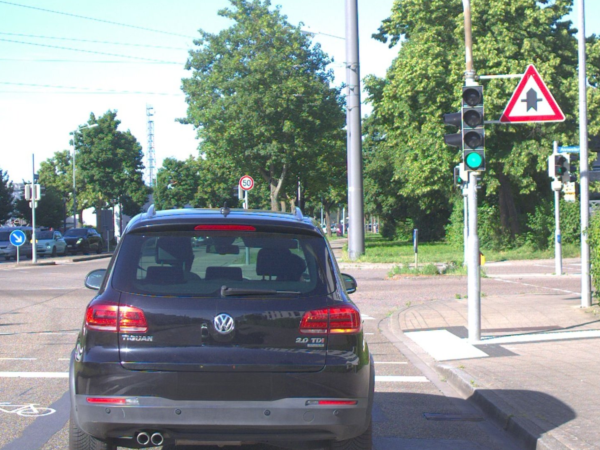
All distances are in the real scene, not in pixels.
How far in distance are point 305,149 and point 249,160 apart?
4275 mm

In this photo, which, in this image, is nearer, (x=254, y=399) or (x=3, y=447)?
(x=254, y=399)

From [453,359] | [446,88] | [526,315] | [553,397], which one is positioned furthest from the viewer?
[446,88]

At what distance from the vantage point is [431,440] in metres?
10.7

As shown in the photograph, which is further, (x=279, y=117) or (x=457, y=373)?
(x=279, y=117)

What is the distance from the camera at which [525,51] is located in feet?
159

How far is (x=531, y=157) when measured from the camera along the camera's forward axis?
48100 mm

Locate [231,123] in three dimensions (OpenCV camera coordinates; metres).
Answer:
(-3.14, -4.63, 66.09)

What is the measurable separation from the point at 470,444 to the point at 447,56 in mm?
39338

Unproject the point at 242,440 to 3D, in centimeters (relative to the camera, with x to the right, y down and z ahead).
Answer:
(-32, 122, 819)

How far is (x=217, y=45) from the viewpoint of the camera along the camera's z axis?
6766cm

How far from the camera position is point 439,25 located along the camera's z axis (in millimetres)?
49389

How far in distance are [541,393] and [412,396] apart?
1403mm

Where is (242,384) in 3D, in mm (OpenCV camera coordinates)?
(-319, 880, 7990)

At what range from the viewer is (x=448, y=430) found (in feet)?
36.8

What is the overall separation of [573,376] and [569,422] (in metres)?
3.08

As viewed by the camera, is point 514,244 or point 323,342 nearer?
point 323,342

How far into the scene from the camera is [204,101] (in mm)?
69075

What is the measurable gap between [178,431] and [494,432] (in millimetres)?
3883

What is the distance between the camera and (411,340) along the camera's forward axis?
19537mm

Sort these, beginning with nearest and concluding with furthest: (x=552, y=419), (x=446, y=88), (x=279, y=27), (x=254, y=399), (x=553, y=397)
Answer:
(x=254, y=399) < (x=552, y=419) < (x=553, y=397) < (x=446, y=88) < (x=279, y=27)

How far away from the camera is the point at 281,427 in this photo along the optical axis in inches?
313

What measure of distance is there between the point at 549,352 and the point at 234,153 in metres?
52.8
